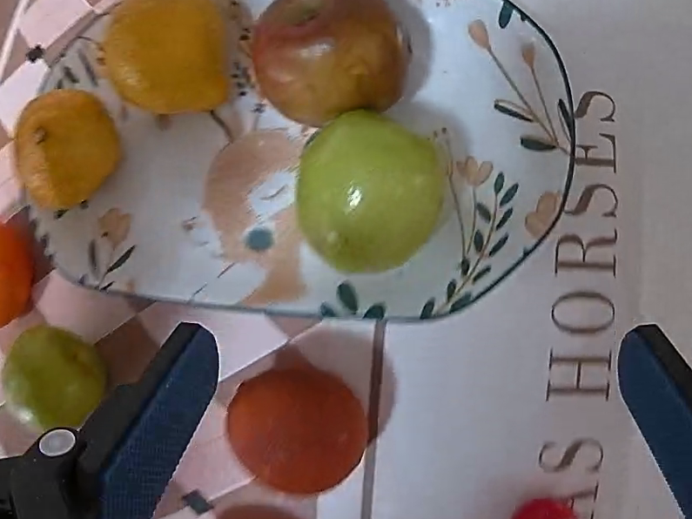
Operator: To get to the oval plate at (542, 78) in this view, which way must the red apple at (329, 48) slide, left or right?
Robot: right
Operator: To be placed on the oval plate at (542, 78), does the orange at (296, 428) have to go down or up in the frame?
Robot: up
Operator: Horizontally in the image, is the green apple at (372, 192) on the left or the right of the oval plate at (542, 78)?
Robot: left
Operator: From the orange at (296, 428), in which camera directions and by how much does the red apple at (329, 48) lie? Left/right, up/down, forward/back please. Roughly is fine.
Robot: 1 centimetre right, 13 centimetres up, 2 centimetres forward
Operator: Vertical direction only, in the image: which way is the red apple at (329, 48) from the green apple at (372, 192), up or down?
Robot: up
